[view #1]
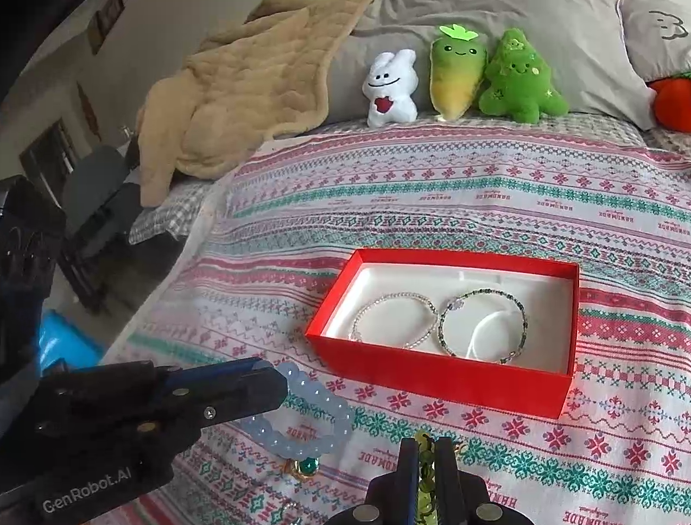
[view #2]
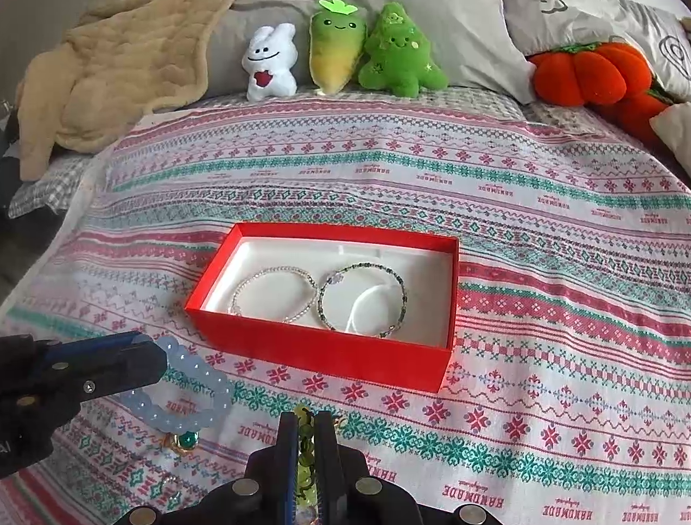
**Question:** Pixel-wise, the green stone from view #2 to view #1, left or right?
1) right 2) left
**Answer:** 1) right

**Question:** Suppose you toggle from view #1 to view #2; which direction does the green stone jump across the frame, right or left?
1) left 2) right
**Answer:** 1) left

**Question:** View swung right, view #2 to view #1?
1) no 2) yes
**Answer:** 1) no

